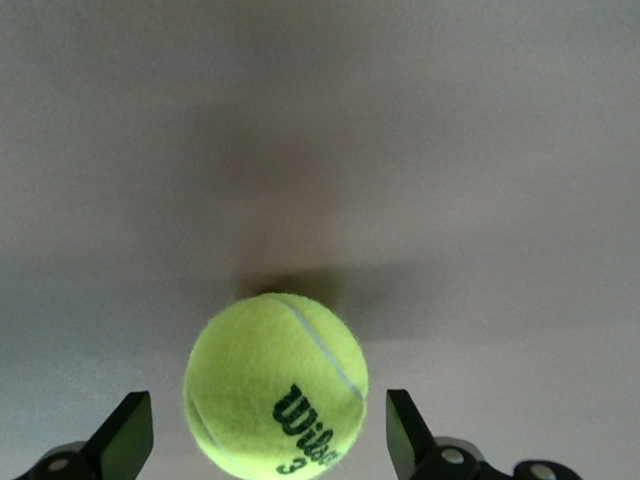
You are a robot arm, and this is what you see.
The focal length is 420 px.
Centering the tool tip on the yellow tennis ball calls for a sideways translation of 4 mm right.
